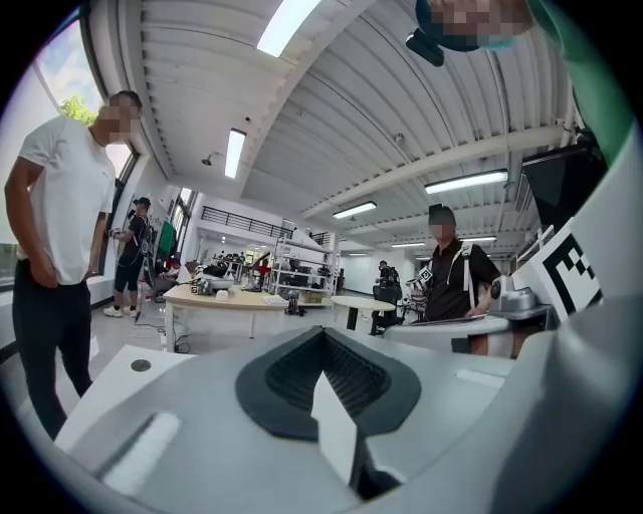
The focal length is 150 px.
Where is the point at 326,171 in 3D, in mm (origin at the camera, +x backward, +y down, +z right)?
(-2446, -1468, 97)

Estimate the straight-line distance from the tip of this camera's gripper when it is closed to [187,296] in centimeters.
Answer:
124.8

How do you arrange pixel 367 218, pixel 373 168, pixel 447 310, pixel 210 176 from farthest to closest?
1. pixel 367 218
2. pixel 210 176
3. pixel 373 168
4. pixel 447 310

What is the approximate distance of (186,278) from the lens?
226.9 cm

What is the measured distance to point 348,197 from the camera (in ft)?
9.529

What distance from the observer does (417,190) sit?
2.429m

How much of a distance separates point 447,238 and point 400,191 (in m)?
2.263

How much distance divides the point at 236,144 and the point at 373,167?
1.979 metres

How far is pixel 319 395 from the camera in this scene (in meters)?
0.314

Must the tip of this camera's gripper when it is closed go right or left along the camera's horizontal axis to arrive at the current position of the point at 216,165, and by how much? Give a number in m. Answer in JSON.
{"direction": "left", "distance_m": 2.057}

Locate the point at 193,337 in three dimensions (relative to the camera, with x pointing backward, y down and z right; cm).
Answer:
(-142.7, 104.9, -160.0)

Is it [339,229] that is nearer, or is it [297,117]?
[297,117]

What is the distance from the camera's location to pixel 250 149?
78.03 inches

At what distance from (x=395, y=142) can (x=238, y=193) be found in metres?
3.313

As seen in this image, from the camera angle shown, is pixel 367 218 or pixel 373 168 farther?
pixel 367 218

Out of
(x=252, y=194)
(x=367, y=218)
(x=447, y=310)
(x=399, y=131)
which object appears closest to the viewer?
(x=447, y=310)

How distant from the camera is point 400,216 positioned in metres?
3.640

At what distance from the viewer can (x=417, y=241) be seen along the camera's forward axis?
4.332m

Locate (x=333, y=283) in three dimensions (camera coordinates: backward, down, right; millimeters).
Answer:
(-4469, 866, 376)

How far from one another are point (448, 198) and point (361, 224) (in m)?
2.650

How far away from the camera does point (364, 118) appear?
1.337m

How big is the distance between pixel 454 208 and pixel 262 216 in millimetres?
5368

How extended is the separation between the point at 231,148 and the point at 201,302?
1852 millimetres

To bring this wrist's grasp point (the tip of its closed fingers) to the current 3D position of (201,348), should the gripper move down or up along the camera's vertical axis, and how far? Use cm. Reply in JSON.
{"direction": "down", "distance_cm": 101.8}

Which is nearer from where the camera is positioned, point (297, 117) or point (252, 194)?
point (297, 117)

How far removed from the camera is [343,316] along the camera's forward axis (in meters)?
3.802

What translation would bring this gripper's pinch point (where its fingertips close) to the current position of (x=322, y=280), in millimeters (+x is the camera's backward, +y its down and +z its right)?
(-4555, 754, 39)
